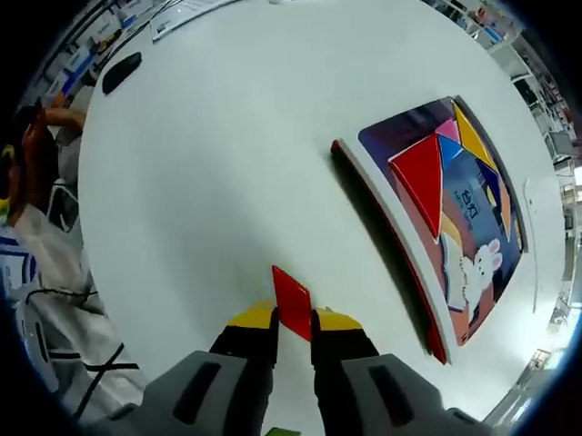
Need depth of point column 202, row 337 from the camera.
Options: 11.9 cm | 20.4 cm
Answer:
11.9 cm
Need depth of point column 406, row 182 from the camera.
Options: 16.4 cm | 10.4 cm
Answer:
10.4 cm
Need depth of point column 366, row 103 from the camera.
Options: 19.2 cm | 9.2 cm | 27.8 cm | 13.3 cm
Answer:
13.3 cm
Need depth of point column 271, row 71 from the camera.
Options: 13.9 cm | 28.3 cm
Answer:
13.9 cm
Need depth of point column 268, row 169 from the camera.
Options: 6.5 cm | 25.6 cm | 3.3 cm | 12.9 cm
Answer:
12.9 cm
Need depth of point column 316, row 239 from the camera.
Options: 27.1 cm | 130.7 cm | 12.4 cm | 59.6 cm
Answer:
12.4 cm
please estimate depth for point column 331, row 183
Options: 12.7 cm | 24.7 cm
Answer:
12.7 cm
